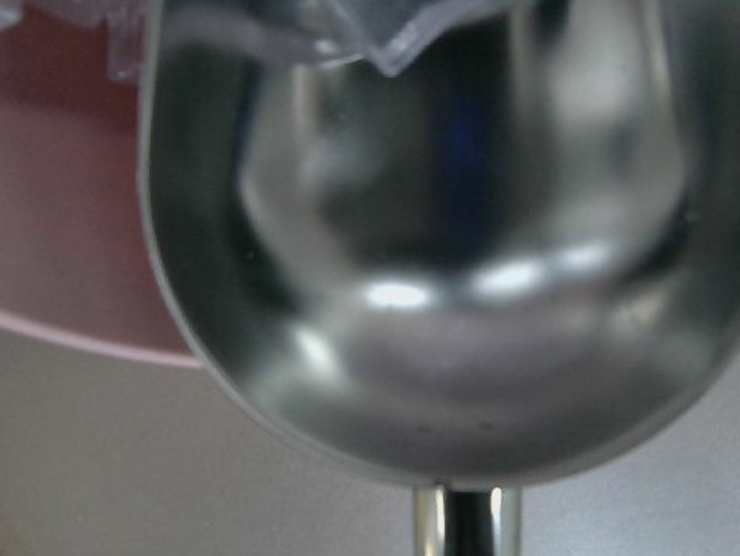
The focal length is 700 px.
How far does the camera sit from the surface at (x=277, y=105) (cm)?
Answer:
Close to 12.0 centimeters.
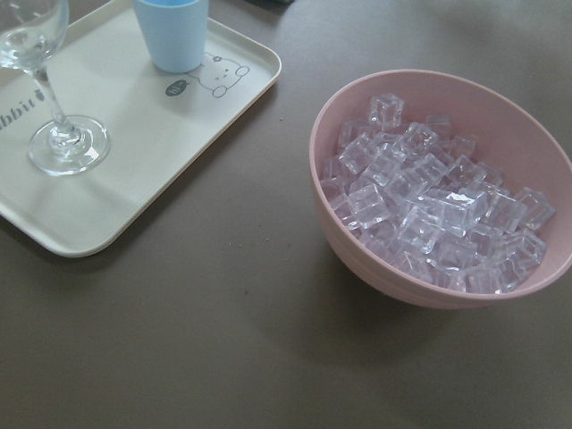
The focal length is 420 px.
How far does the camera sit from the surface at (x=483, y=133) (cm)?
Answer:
Close to 35.3 centimeters.
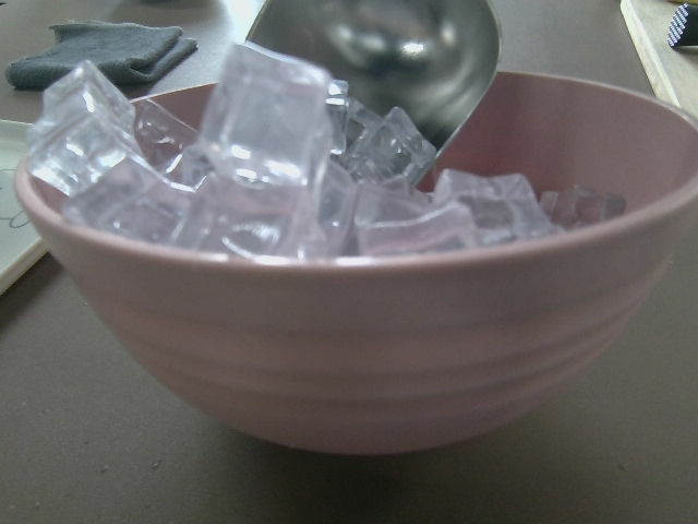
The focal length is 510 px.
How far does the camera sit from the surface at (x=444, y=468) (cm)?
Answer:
Close to 18.5 centimeters.
